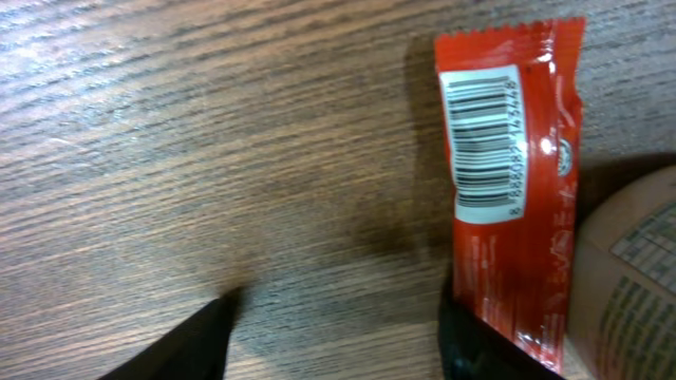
Is the barcode less broad than 0.04 m?
1) Yes
2) No
1)
What is the camera-frame offset (left/right, up/down, forward/back) of the packet at x=505, y=67 relative to the barcode at x=482, y=91?
0.004 m right, 0.004 m up, 0.001 m back
